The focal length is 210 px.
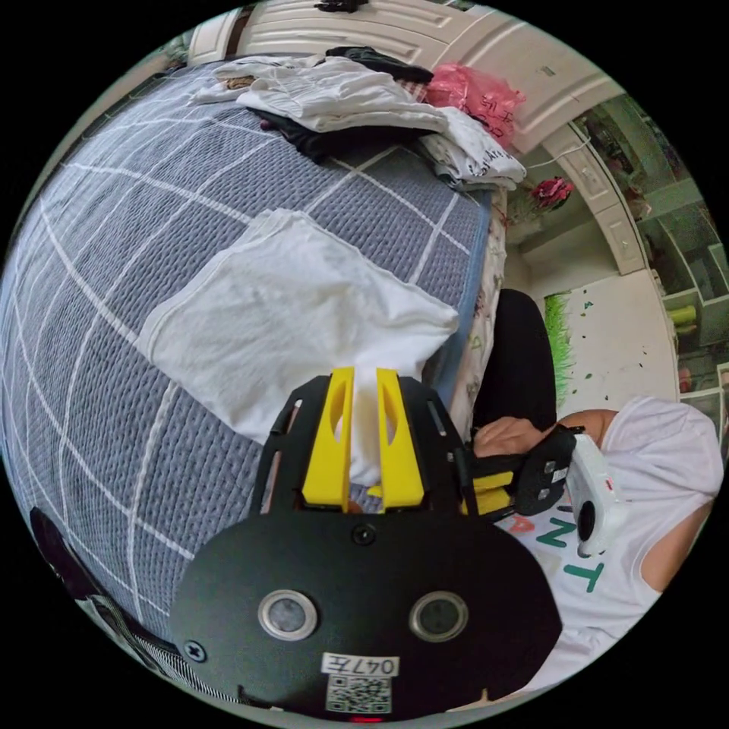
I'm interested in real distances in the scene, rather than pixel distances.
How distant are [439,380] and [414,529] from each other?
19.5cm

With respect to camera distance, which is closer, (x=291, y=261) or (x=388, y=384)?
(x=388, y=384)

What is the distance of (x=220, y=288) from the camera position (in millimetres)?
154

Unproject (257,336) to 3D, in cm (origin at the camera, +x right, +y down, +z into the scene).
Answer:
(-9.1, -2.8, 16.2)

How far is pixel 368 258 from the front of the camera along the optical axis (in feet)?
0.704

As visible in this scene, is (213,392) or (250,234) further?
(250,234)

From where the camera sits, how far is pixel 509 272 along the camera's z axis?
3.539ft

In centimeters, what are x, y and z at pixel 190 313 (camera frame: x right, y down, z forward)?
(-15.3, -4.8, 14.2)

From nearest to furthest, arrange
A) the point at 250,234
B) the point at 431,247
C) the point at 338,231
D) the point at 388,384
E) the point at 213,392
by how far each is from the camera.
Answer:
1. the point at 388,384
2. the point at 213,392
3. the point at 250,234
4. the point at 338,231
5. the point at 431,247

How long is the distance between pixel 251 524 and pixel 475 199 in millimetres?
531

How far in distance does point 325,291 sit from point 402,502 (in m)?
0.168

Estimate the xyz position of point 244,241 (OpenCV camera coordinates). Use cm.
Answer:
(-12.4, -12.7, 16.9)

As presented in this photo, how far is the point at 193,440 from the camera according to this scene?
0.138 metres

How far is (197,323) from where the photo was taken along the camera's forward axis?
143 millimetres

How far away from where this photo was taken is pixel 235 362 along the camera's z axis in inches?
6.07

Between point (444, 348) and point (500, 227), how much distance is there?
1.221 ft

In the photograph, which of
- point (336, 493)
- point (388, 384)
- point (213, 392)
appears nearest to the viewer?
point (336, 493)

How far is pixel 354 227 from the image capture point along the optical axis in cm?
21.2

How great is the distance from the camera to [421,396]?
0.101 metres

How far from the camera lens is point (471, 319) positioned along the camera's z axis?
25.9 centimetres

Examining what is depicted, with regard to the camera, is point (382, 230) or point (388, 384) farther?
point (382, 230)

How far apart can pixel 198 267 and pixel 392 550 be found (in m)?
0.251

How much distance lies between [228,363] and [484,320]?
319 mm
